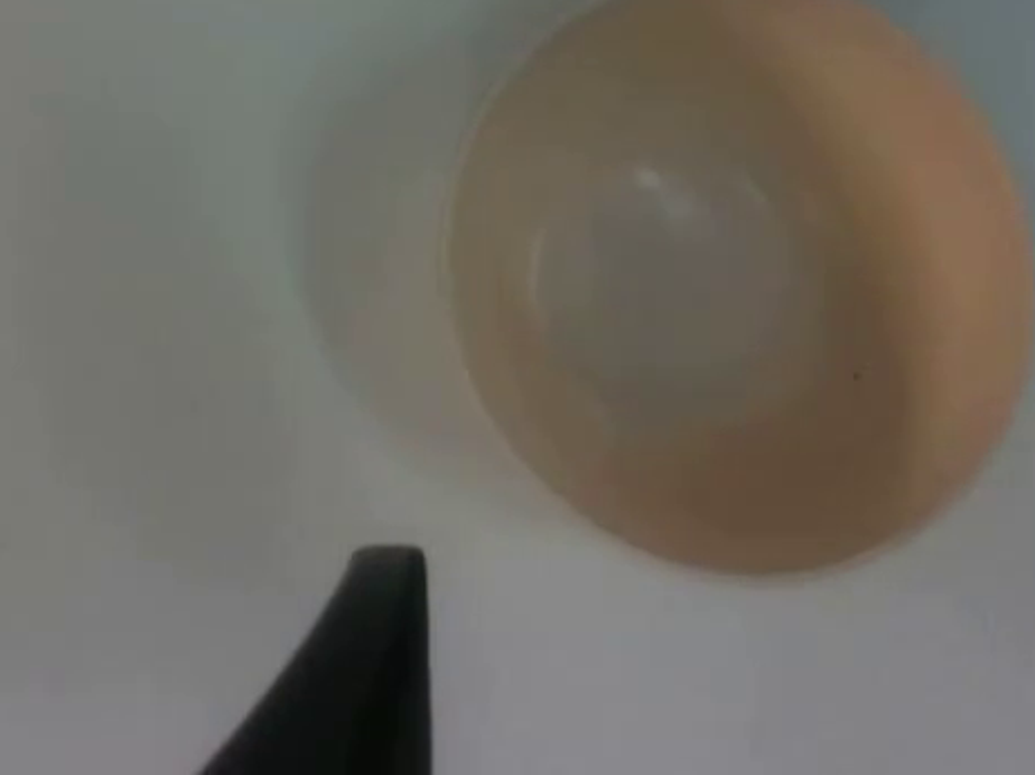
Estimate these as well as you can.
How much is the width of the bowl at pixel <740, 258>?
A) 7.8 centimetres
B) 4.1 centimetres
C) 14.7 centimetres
C
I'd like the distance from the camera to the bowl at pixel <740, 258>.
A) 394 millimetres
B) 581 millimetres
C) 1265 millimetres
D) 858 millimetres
A
